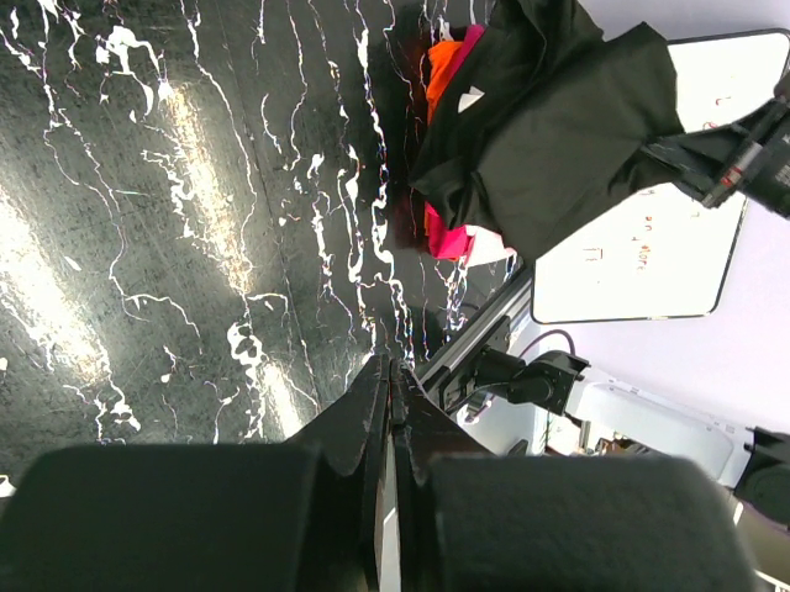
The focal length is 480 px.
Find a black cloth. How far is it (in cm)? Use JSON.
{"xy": [541, 157], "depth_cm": 46.2}
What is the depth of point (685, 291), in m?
0.756
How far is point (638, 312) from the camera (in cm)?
78.7
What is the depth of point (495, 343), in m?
0.738
